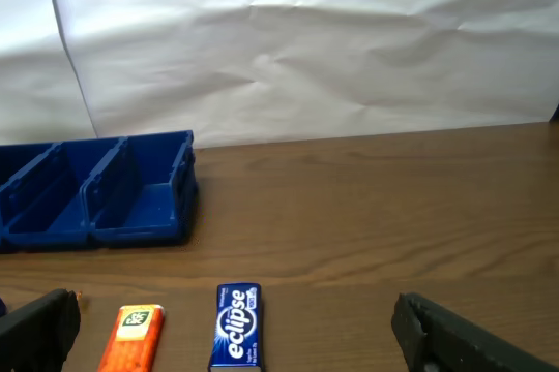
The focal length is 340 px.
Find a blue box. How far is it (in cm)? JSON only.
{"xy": [90, 191], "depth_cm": 37.4}
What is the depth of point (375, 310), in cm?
29.2
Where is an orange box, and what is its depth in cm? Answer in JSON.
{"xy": [131, 346], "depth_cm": 26.5}
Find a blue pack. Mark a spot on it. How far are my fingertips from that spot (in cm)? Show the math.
Where the fingertips would meet: pixel (240, 293), depth ~ 9.9 cm
Blue pack: pixel (237, 339), depth ~ 25.4 cm
Forward = object depth - fingertip depth = 25.4 - 9.9 = 15.5 cm
Right of the fingertips ~ -0.1 cm
Down from the fingertips ~ 8.2 cm
Distance = sqrt(forward**2 + right**2 + down**2) = sqrt(15.5**2 + (-0.1)**2 + 8.2**2) = 17.5 cm
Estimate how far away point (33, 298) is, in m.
0.341
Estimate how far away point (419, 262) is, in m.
0.335
